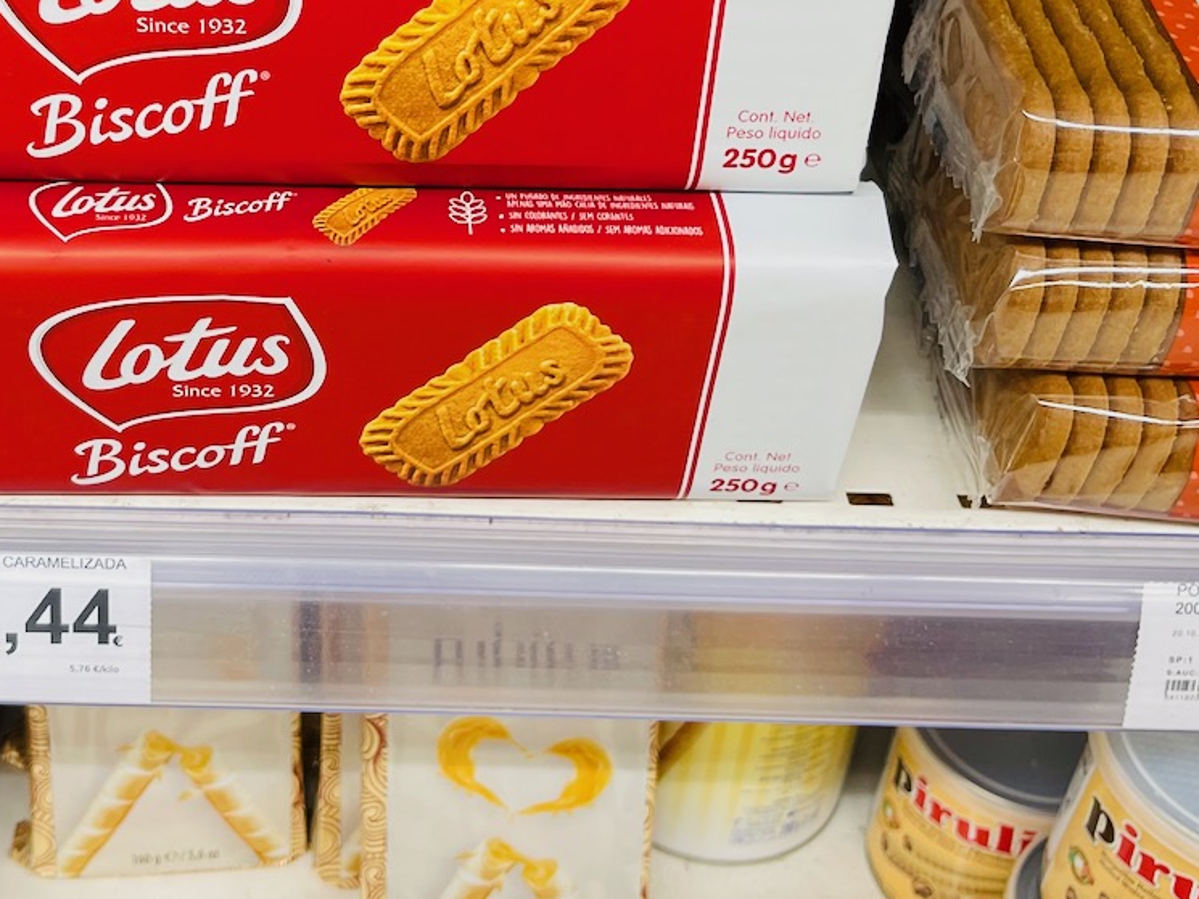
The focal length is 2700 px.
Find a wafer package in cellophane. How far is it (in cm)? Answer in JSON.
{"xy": [504, 856], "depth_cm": 66.0}
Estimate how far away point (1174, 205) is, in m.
0.523
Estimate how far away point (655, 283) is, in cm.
51.3
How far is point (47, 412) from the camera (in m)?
0.536
